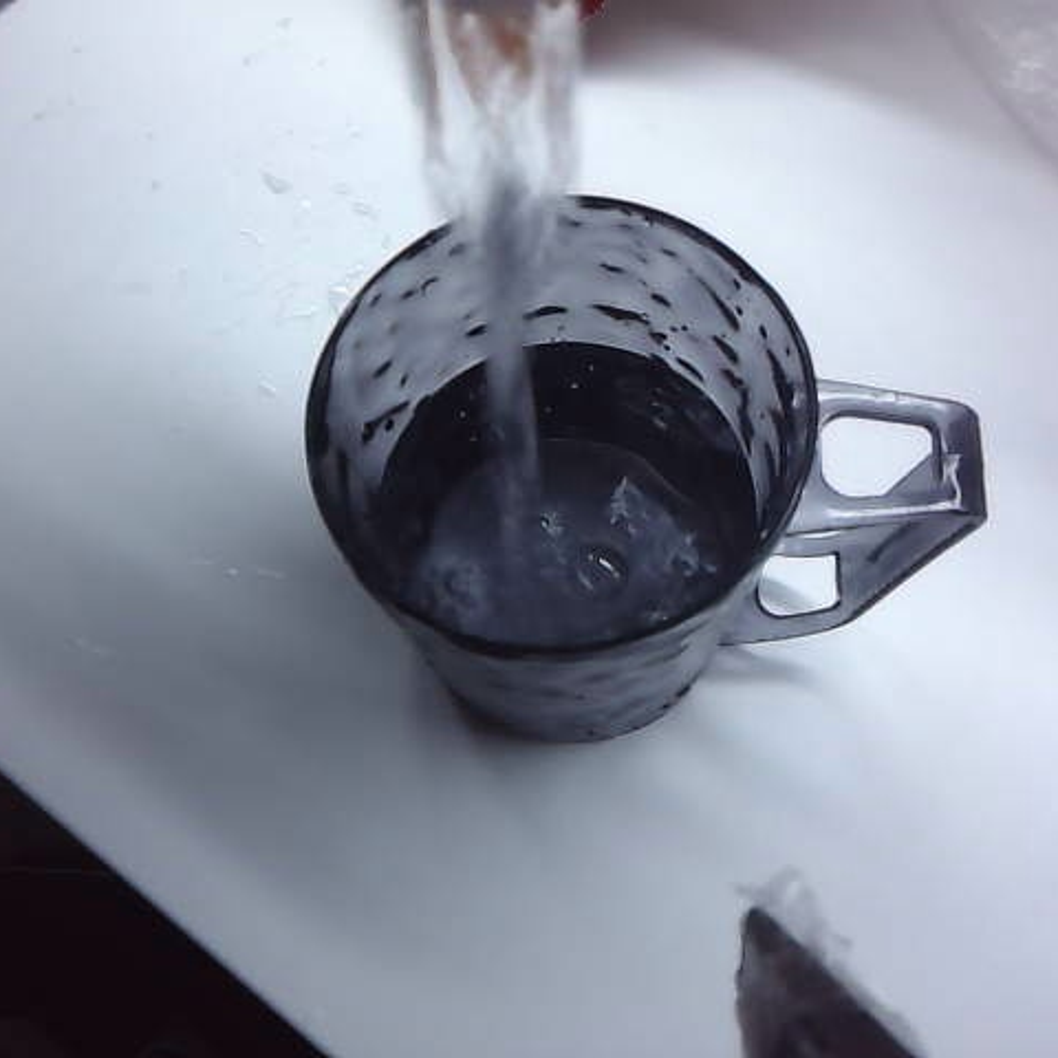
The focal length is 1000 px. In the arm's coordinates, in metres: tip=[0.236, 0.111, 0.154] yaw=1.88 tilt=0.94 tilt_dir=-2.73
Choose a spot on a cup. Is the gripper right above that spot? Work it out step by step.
Cup: pixel (642, 285)
Going straight down, the gripper lands at: (491, 928)
Error right in the image ≈ 0.034 m
Error up in the image ≈ 0.104 m
Image right, in the arm's axes = (cos(yaw), sin(yaw)) = (cos(1.88), sin(1.88)) = (-0.304, 0.953)
Image up, in the arm's axes = (-sin(yaw), cos(yaw)) = (-0.953, -0.304)
Move = error right × image right + error up × image up = 0.034 × (-0.304, 0.953) + 0.104 × (-0.953, -0.304) = (-0.109, 0.001) m
Target = tip + move = (0.236, 0.111) + (-0.109, 0.001) = (0.127, 0.112) m
Length of the move = √((-0.109)² + 0.001²) = 0.109 m
Lined up (within 0.02 m)? 0.109 ≥ 0.02, so no
